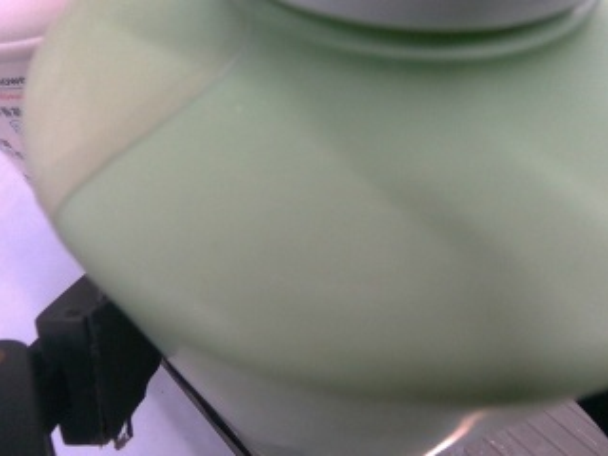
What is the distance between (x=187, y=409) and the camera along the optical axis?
0.197m

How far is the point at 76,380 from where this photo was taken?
6.7 cm

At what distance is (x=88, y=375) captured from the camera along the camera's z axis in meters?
0.067

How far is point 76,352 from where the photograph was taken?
2.61 inches

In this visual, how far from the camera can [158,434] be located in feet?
0.627

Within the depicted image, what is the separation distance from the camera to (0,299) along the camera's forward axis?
230mm

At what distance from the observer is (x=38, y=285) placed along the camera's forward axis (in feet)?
0.769

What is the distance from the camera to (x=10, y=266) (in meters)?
0.241

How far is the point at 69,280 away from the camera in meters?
0.236
